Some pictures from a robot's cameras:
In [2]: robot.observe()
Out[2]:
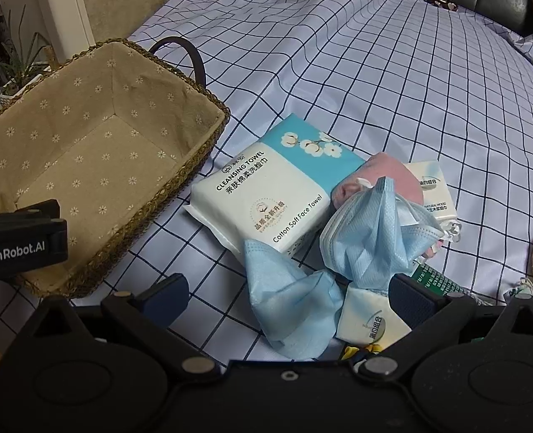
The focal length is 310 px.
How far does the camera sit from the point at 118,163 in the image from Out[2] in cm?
31.6 cm.
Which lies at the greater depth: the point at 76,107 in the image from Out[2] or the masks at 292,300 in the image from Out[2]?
The point at 76,107 in the image from Out[2].
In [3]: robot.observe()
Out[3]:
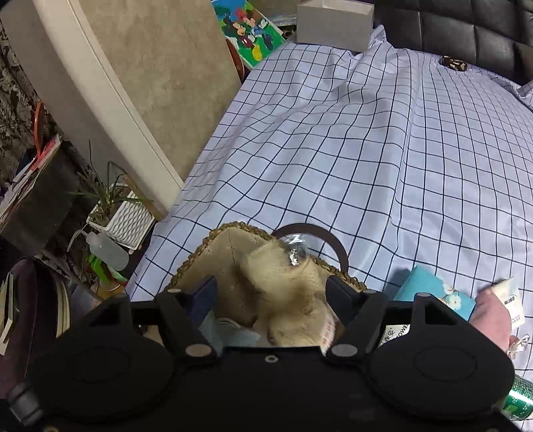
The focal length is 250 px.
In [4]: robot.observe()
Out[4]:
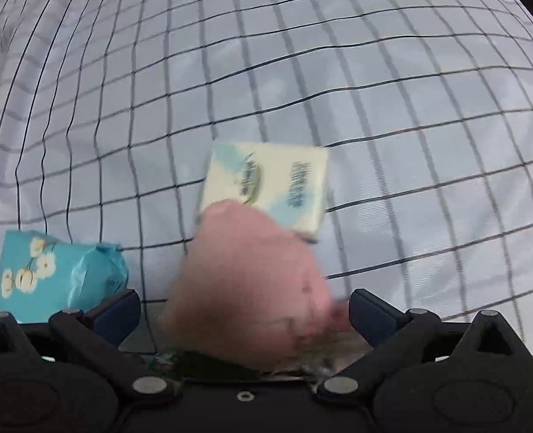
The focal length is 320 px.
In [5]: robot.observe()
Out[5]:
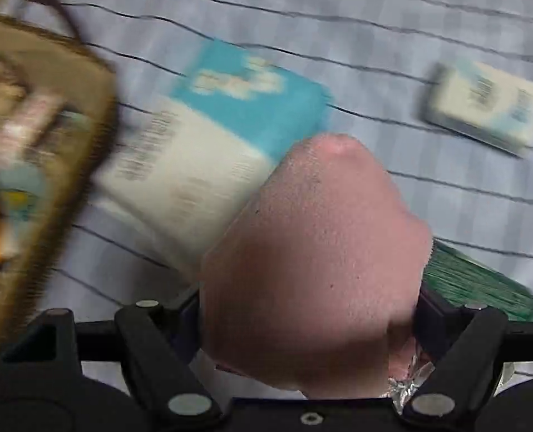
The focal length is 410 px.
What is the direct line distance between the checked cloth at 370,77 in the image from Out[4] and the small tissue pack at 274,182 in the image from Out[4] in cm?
10.9 cm.
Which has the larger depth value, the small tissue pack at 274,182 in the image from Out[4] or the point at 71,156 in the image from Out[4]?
The point at 71,156 in the image from Out[4].
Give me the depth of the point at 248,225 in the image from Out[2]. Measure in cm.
25.3 cm.
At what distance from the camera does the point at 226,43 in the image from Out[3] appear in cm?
52.5 cm.
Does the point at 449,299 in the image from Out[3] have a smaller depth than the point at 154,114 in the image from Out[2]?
Yep.
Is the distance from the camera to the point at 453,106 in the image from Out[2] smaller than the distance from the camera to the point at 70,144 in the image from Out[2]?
Nope.
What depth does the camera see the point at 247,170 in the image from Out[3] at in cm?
39.7 cm.
